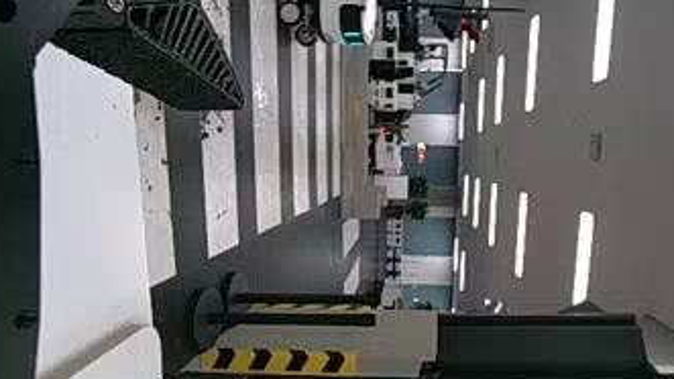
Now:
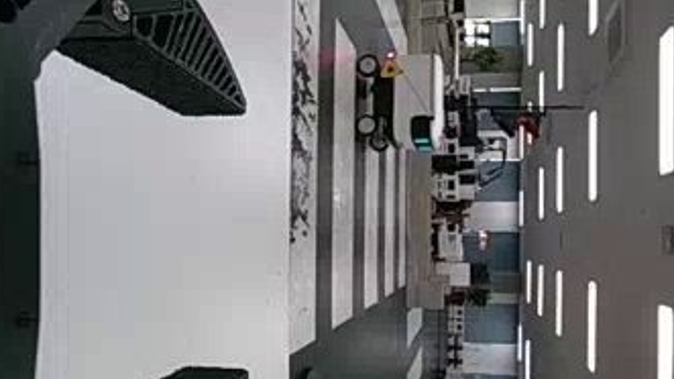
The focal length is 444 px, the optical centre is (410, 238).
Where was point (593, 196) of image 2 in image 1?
[530, 107]
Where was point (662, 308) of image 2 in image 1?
[584, 215]
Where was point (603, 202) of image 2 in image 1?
[539, 113]
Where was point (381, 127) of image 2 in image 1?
[307, 16]
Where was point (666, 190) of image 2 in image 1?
[599, 99]
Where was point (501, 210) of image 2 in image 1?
[442, 124]
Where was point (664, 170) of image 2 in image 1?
[597, 77]
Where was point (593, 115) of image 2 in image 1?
[535, 19]
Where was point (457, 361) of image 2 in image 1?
[395, 273]
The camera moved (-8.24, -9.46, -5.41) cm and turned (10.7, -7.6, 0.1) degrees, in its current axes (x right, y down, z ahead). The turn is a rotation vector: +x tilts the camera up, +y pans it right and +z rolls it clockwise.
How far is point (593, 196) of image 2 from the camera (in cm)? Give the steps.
Same point in image 1: (530, 107)
Lens distortion: small
With the camera's turn undone = (530, 107) rotated by (-10.7, 7.6, -0.1) degrees = (590, 189)
Disparity in y = 189 - 196 = -7 px, too small to triangulate
Estimated depth: about 629.9 cm
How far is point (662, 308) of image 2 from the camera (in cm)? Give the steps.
Same point in image 1: (584, 215)
Lens distortion: small
With the camera's turn undone = (584, 215) rotated by (-10.7, 7.6, -0.1) degrees = (658, 299)
Disparity in y = 299 - 308 = -9 px, too small to triangulate
Estimated depth: about 388.0 cm
